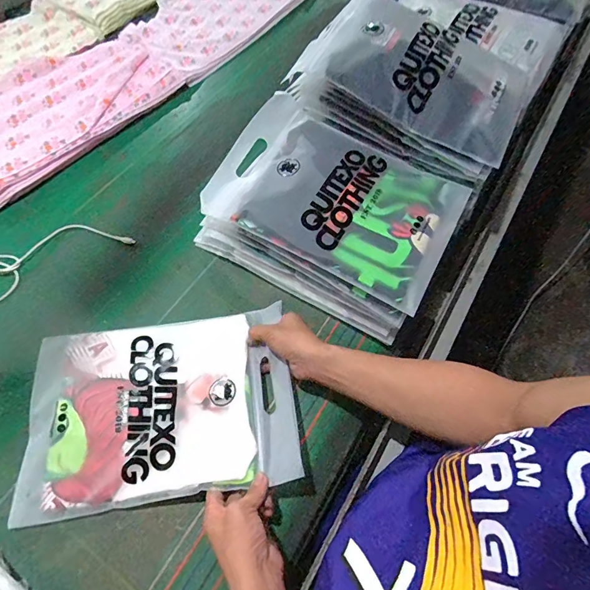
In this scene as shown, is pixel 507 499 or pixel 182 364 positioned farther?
pixel 182 364

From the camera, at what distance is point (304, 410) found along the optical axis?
55.3cm

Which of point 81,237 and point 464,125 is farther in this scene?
point 81,237

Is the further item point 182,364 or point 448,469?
point 182,364

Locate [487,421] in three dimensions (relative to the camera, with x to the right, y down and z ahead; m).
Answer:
(0.199, 0.131, 0.403)

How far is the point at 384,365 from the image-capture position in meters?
0.465

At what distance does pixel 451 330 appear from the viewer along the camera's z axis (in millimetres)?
682

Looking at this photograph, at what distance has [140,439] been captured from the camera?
507 millimetres

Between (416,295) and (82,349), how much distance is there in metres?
0.483

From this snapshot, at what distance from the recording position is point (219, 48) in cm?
89.6

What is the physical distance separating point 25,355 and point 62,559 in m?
0.277

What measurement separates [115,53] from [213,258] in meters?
0.559

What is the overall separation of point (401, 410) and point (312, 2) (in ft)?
3.485

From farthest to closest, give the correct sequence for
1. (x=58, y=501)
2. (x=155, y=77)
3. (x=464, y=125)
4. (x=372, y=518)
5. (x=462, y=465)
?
(x=155, y=77) > (x=464, y=125) > (x=58, y=501) > (x=372, y=518) > (x=462, y=465)

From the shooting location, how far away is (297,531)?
48.6cm

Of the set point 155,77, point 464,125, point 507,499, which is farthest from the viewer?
point 155,77

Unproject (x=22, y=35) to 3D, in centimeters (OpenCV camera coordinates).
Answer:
(-62.8, -59.8, 89.8)

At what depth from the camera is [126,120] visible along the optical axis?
2.572 feet

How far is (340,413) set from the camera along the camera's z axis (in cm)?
55.3

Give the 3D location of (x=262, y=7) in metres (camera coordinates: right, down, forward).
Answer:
(-0.083, -0.729, 0.988)

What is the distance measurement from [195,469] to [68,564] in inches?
6.73

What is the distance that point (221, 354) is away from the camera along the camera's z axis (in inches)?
21.87

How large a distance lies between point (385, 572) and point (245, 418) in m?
0.230
